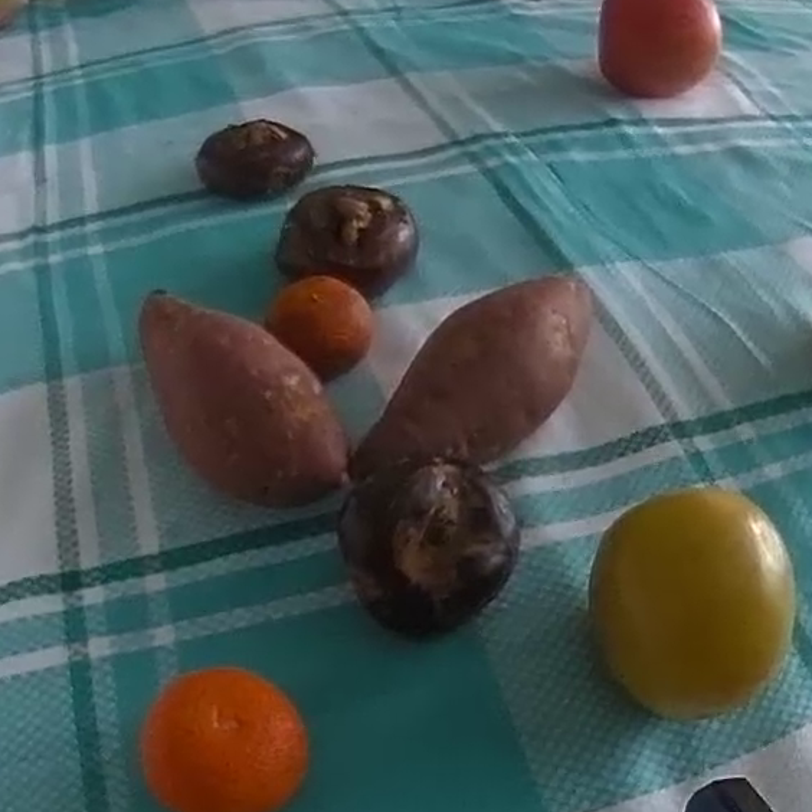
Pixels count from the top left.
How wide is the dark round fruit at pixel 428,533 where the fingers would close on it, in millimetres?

41 mm

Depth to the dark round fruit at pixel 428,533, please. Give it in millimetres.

202 mm

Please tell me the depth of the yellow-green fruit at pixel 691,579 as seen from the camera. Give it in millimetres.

170 mm

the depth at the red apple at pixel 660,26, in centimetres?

33.6 cm

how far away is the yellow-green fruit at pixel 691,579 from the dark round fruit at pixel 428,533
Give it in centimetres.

6.1 cm

